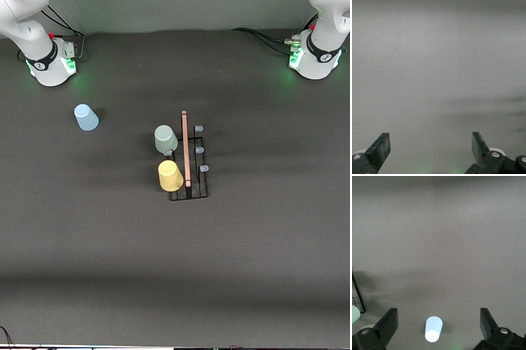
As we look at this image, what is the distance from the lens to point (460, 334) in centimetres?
65.2

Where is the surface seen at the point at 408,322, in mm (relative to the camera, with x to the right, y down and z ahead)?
(-140, 276, 653)

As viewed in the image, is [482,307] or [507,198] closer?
[507,198]

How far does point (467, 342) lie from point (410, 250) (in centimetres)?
50.9

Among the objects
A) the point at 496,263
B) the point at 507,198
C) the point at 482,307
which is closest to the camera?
the point at 507,198

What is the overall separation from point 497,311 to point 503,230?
0.348 meters

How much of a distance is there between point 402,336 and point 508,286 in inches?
21.29

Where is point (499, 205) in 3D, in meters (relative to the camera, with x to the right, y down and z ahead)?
(0.225, -0.212, 0.507)

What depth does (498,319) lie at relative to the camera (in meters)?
0.621

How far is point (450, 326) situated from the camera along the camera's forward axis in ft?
2.112

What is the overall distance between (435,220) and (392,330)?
1.505 ft

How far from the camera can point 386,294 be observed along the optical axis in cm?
62.4

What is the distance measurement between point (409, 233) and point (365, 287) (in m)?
0.310

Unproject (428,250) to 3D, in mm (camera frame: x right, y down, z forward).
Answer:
(-41, -51, 564)

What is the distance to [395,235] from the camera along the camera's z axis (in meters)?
0.558

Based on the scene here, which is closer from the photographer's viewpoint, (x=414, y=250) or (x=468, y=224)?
(x=468, y=224)

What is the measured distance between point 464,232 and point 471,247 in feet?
0.220

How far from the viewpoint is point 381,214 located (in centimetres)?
54.2

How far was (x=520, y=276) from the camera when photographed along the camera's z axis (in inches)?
22.31

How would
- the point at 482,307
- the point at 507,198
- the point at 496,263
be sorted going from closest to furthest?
the point at 507,198
the point at 496,263
the point at 482,307

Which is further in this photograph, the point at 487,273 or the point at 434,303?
the point at 434,303

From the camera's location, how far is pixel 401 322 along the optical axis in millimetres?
655

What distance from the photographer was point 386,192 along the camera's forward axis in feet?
1.712
